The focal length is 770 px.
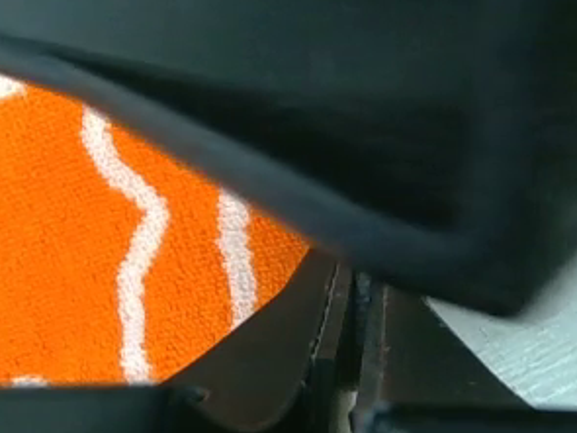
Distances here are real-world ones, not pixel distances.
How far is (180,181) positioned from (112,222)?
0.76 inches

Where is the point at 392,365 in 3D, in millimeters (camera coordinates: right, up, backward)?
(11, -16, -84)

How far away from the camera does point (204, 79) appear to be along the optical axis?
0.211ft

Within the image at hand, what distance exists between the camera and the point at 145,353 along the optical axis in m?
0.198

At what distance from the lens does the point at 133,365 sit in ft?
0.655

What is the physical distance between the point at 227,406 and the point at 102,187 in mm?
122

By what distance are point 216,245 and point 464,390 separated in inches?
4.62

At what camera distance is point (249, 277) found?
0.620 feet

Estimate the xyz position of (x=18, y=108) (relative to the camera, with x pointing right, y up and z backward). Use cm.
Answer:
(-6.1, 2.5, -18.4)

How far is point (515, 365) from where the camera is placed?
19.0cm

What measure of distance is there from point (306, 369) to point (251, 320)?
0.75 inches

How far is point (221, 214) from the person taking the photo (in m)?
0.185

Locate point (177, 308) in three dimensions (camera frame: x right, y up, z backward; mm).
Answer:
(-26, -22, -194)

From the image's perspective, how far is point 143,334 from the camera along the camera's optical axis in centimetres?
19.7

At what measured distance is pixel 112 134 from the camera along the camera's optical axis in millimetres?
183

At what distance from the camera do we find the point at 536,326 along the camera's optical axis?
7.32 inches
